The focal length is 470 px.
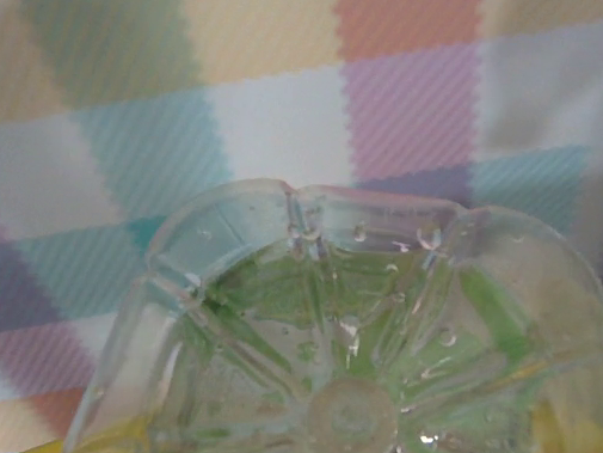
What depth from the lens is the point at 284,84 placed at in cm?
30.3

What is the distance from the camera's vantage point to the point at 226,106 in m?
0.309

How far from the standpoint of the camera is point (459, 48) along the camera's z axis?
0.295 meters

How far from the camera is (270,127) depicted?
31.9cm

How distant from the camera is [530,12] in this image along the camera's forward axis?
11.21 inches

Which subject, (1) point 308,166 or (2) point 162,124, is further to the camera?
(1) point 308,166

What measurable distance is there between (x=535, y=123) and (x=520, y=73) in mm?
42

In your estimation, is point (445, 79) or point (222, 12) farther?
point (445, 79)

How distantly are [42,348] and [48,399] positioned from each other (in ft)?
0.255

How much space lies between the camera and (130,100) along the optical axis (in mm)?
303

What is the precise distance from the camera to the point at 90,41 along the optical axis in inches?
11.11

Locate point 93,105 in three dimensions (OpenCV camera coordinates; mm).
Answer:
(-131, -76, 304)

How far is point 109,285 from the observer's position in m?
0.389

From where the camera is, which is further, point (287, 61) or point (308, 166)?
point (308, 166)

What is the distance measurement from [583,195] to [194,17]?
316mm

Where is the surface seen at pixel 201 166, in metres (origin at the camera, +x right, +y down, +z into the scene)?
(-0.070, -0.041, 0.332)

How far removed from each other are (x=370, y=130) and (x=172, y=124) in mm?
133

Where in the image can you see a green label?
(355, 397)
